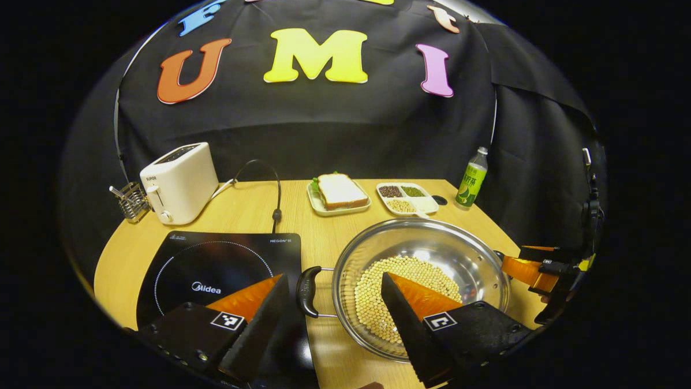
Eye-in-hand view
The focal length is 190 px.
What's the z-distance of the table at pixel x=249, y=210 from the camera? Tell me briefly.
Answer:
Roughly 39.8 centimetres from the viewpoint.
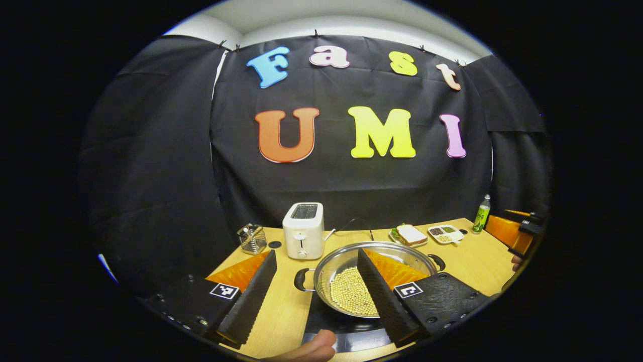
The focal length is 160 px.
What's the z-distance of the surface at x=252, y=137 from the camera? Tell me briefly.
Answer:
Roughly 69.5 centimetres from the viewpoint.
